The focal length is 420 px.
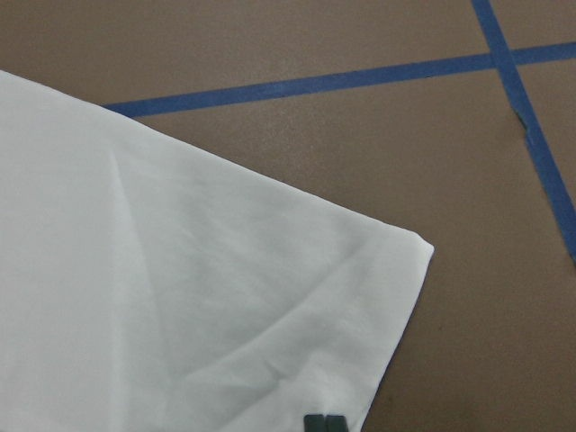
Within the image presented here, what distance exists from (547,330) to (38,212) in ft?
0.75

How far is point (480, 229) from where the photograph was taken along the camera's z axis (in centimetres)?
18.4

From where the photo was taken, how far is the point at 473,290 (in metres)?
0.17

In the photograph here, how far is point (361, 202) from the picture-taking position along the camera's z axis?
190 millimetres

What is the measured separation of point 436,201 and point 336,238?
0.162ft

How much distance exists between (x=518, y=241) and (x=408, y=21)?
0.13 metres

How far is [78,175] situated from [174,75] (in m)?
0.07

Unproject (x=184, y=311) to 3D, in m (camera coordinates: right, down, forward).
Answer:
(-0.044, 0.041, 0.174)

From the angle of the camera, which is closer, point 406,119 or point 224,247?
point 224,247

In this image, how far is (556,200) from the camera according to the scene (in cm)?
18.7

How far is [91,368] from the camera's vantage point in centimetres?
16.8

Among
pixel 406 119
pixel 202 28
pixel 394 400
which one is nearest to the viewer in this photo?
pixel 394 400

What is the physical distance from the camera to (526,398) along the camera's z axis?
0.16 meters

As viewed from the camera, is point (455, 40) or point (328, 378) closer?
point (328, 378)

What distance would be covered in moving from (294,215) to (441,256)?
6.6cm

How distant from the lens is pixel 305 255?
0.18m

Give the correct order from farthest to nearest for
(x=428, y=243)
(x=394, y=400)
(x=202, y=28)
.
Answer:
(x=202, y=28)
(x=428, y=243)
(x=394, y=400)

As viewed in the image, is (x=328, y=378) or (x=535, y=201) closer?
(x=328, y=378)

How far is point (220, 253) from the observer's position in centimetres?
18.3

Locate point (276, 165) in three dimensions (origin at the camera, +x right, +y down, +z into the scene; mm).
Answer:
(-6, -24, 199)

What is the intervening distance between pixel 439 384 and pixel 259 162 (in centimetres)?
12.3

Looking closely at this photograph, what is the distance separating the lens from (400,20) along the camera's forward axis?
22.8 cm

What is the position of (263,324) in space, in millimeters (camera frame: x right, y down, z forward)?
(-11, 45, 171)
